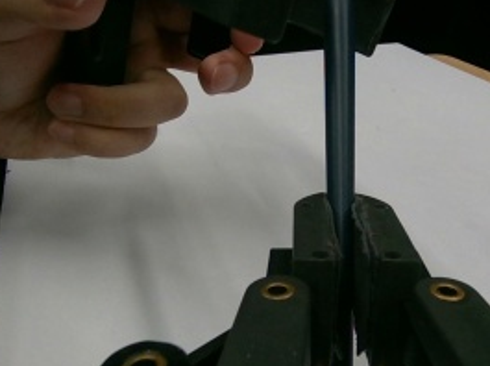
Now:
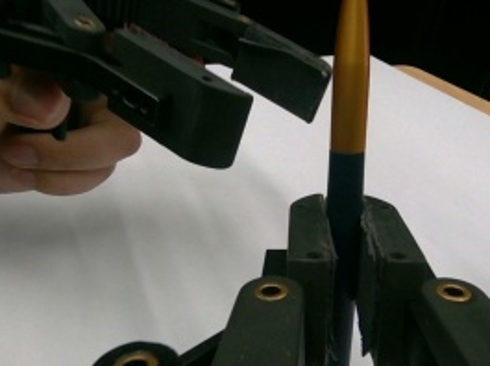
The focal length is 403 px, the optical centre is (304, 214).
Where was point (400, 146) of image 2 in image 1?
[436, 132]
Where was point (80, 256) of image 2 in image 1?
[113, 238]
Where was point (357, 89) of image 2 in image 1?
moved
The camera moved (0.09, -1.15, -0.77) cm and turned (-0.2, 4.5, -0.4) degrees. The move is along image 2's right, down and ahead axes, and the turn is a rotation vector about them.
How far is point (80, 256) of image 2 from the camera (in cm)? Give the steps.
Match in image 1: (113, 238)
Lens distortion: small
Without the rotation = (113, 238) rotated by (0.2, -4.5, 0.4) degrees = (73, 236)
Shift in y = 236 - 256 = -20 px
Pixels from centre = 236 - 214 = 22 px
Depth = (focal length * move down - pixels from centre * move ahead) / shift = (403 * (-1.15) - 22 * (-0.77)) / (-20) = (-463.45 - (-16.94)) / (-20) = -446.51 / (-20) = 22.3 cm
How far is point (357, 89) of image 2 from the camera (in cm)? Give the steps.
Match in image 1: it moved, so can't triangulate
Depth: about 7.3 cm
